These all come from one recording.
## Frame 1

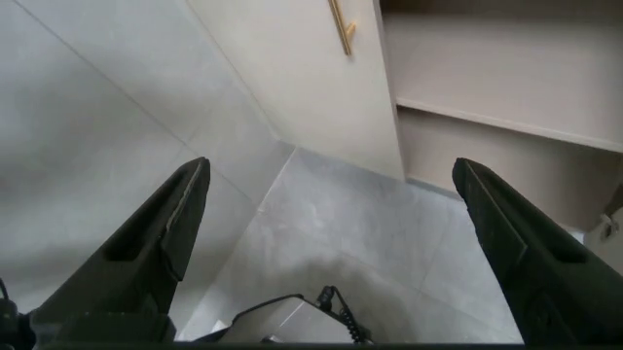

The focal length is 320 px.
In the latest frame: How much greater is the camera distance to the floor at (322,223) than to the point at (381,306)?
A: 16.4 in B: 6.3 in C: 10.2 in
B
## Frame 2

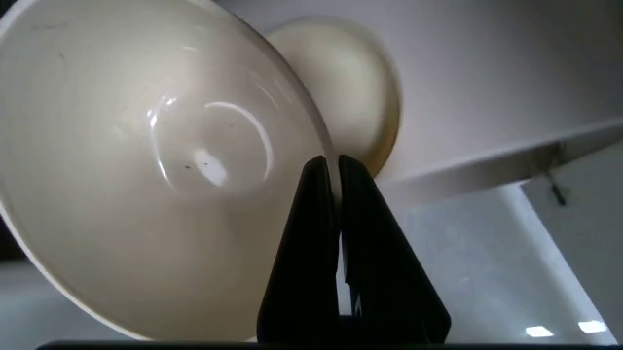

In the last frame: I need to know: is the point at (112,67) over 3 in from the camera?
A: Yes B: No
A
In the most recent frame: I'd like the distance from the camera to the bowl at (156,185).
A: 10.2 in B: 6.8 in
B
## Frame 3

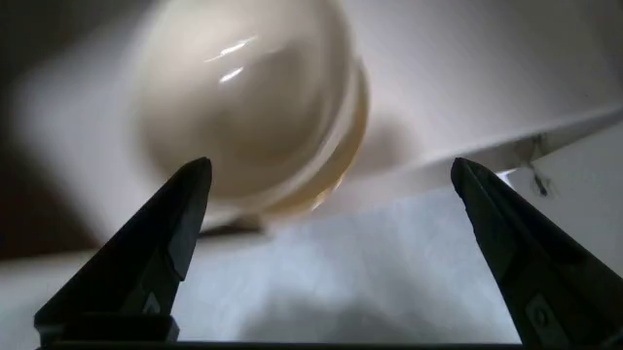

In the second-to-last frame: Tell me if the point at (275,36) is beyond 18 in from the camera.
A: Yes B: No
B
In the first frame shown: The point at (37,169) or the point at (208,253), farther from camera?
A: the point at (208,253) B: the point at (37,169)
A
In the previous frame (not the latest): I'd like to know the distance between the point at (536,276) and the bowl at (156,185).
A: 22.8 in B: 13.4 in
A
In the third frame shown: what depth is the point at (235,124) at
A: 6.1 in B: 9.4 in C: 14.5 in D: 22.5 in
B
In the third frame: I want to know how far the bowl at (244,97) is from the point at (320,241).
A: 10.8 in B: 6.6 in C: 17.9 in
C
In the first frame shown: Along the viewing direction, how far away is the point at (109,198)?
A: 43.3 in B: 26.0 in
B
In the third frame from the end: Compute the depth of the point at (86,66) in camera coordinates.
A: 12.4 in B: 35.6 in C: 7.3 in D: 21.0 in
D
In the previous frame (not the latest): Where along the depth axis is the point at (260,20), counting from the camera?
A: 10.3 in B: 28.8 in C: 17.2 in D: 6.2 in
A
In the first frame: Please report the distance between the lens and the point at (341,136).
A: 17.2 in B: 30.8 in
B
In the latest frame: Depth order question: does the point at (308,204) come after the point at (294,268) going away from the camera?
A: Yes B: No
B
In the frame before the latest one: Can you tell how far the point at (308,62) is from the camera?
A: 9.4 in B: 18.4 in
A
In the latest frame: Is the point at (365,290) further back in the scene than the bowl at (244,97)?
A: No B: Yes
B
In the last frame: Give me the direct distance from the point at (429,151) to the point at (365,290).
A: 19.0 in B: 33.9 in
A
